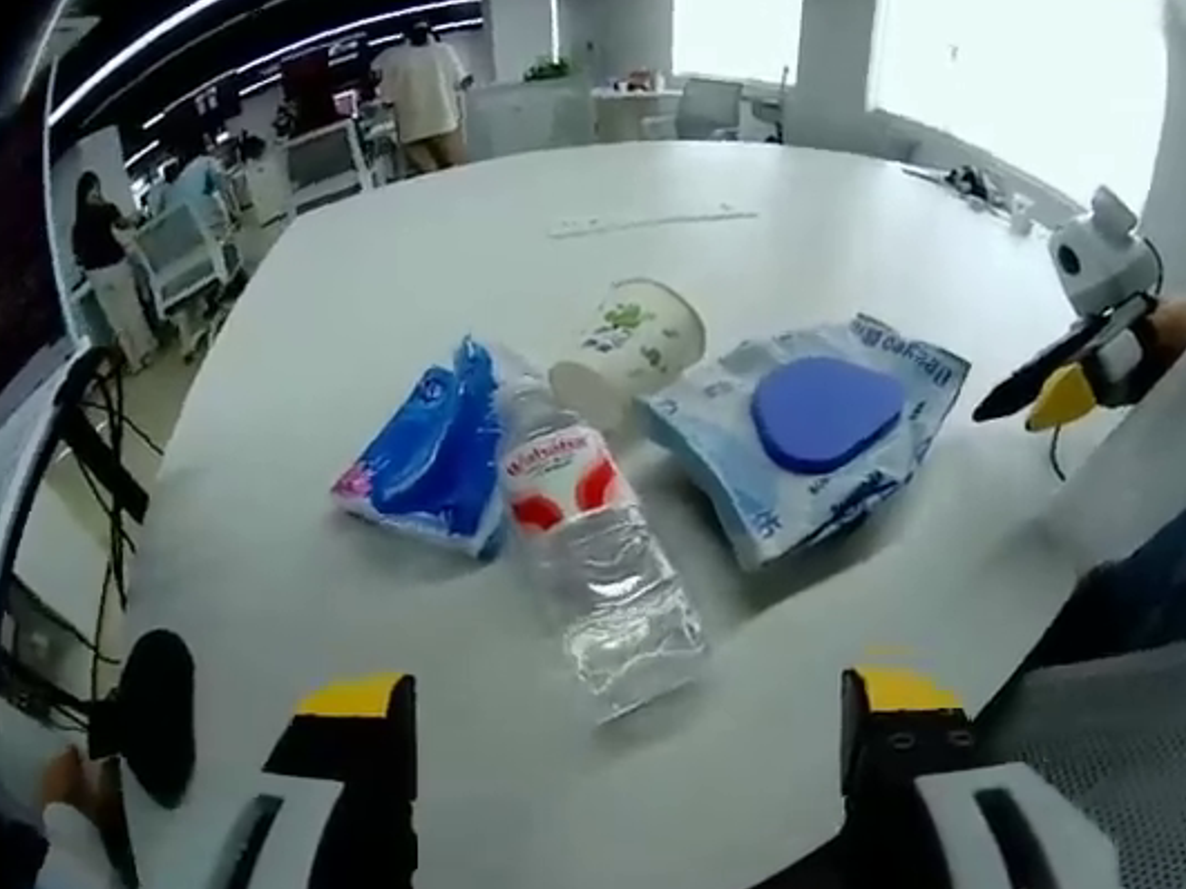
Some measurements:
Q: With a dark bar growing down from the image's top, would the bottle @ column 630, row 633 stay uncovered longer than the cup?
A: no
B: yes
A: B
Q: To grab the bottle @ column 630, row 633 from the side while staying clear of the small blue plastic packet @ column 423, row 481, approach from its left or right side, camera's view?
A: right
B: left
A: A
Q: To wedge a folded napkin into the gap between the small blue plastic packet @ column 423, row 481 and the cup, which side of the cup should it go against, from the camera's view: left or right?
A: left
B: right
A: A
Q: If this photo were flipped upside down, would the cup appear above the bottle @ column 630, row 633?
A: no
B: yes
A: A
